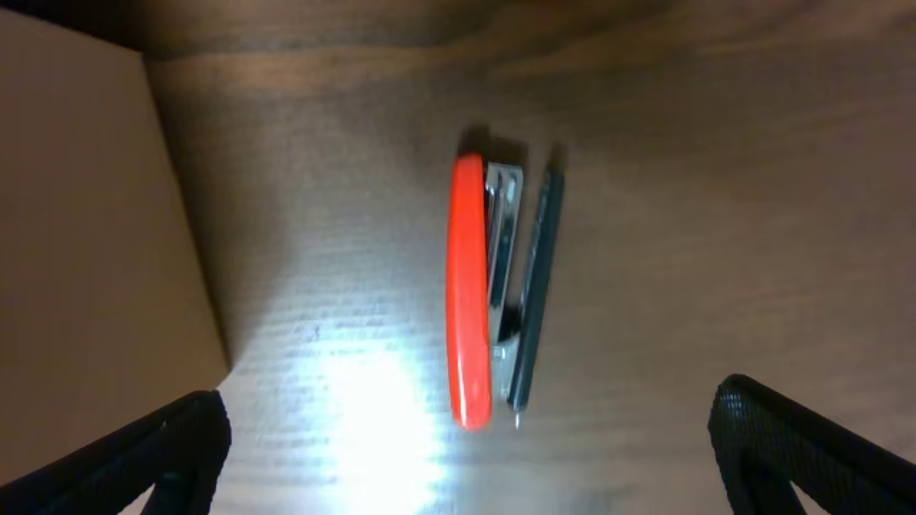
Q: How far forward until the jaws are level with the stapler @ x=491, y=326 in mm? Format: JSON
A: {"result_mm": 84}
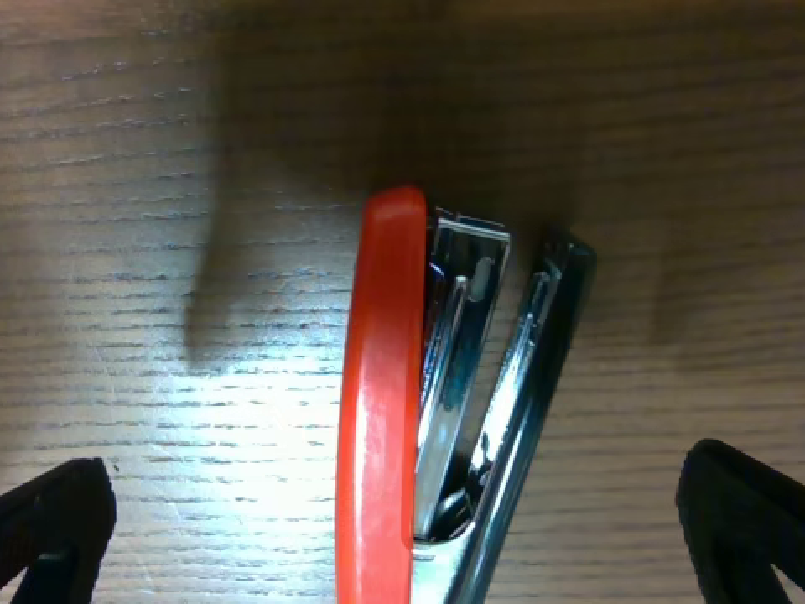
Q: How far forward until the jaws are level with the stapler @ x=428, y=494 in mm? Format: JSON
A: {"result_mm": 13}
